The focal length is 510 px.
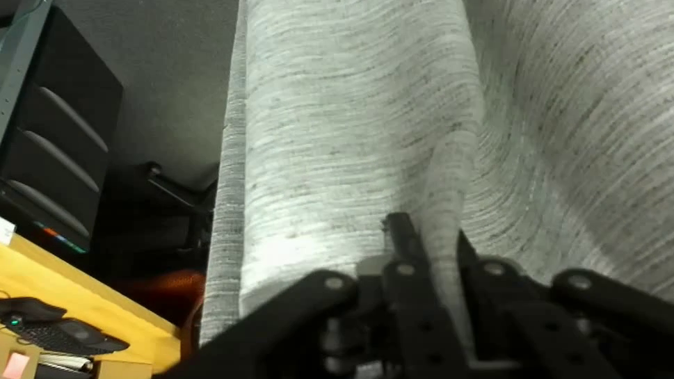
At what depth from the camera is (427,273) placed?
0.420ft

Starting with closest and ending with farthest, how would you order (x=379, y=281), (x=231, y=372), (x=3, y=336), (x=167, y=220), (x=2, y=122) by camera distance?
(x=231, y=372) → (x=379, y=281) → (x=2, y=122) → (x=3, y=336) → (x=167, y=220)

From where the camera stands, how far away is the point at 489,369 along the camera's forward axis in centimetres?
9.6

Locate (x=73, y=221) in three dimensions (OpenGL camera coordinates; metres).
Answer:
(-0.760, -0.092, -1.455)

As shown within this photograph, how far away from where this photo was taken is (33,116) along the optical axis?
135.7 cm

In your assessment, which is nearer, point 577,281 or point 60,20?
point 577,281

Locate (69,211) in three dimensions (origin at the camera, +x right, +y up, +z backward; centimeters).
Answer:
(-76.5, -6.2, -144.1)

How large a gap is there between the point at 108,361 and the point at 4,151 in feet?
4.169

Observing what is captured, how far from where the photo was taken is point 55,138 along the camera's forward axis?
4.700ft

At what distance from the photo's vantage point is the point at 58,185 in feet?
4.627

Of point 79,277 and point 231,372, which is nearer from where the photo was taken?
point 231,372

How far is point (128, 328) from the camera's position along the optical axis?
1770 mm

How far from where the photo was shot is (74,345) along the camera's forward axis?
5.935 ft

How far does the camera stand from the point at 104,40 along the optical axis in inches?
66.44

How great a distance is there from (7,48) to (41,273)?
60.7cm

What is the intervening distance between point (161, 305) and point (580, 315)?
214.2 centimetres

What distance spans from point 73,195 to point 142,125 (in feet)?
2.172

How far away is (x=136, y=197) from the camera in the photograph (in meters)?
2.511

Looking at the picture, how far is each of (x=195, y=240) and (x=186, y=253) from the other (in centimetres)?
8.5

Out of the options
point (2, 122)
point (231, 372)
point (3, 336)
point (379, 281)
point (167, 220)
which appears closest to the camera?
point (231, 372)

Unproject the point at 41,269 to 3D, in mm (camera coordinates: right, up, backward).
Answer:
(-748, -202, -1277)

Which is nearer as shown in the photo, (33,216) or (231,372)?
(231,372)

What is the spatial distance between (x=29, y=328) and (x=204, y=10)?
3.833 ft
